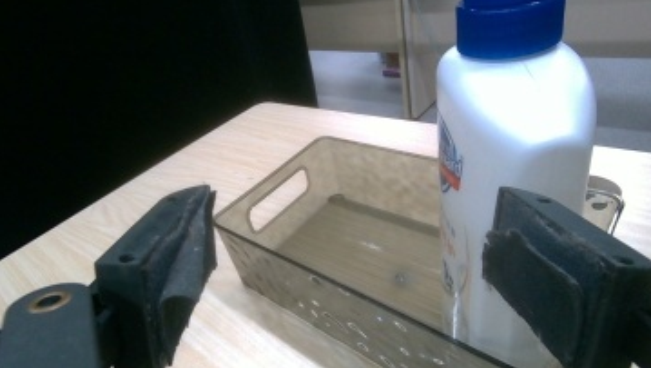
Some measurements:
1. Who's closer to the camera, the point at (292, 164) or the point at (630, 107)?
The point at (292, 164).
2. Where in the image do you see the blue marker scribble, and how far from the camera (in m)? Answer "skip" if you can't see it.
skip
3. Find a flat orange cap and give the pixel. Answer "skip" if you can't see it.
skip
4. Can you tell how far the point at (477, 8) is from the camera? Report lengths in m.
0.138 m.
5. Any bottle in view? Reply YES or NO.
YES.
